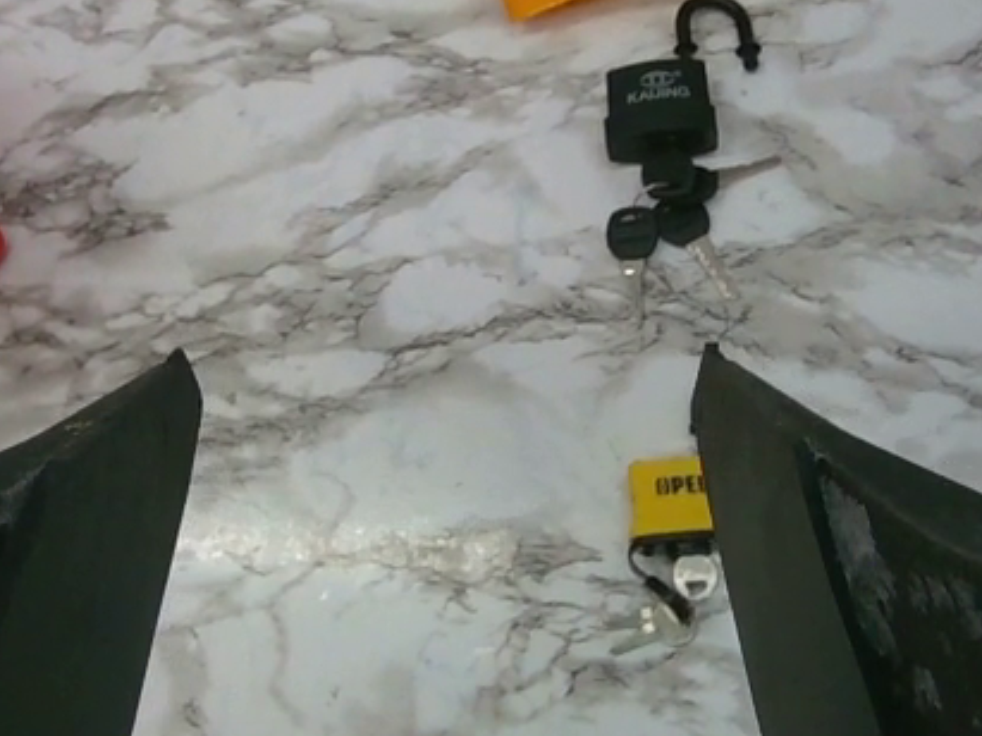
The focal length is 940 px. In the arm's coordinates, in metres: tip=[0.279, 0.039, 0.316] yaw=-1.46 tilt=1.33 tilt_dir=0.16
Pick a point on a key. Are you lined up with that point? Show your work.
Key: at (631, 225)
Spot straight below the gripper: (616, 599)
Offset right in the picture ≈ 0.022 m
Offset up in the picture ≈ 0.179 m
Picture right, in the arm's axes = (cos(yaw), sin(yaw)) = (cos(-1.46), sin(-1.46)) = (0.111, -0.994)
Picture up, in the arm's axes = (-sin(yaw), cos(yaw)) = (0.994, 0.111)
Move = offset right * picture right + offset up * picture up = 0.022 * (0.111, -0.994) + 0.179 * (0.994, 0.111) = (0.180, -0.002) m
New position = tip + move = (0.279, 0.039) + (0.180, -0.002) = (0.459, 0.037) m
Length of the move = sqrt(0.180^2 + (-0.002)^2) = 0.180 m
Lined up (within 0.02 m)? 0.180 >= 0.02, so no
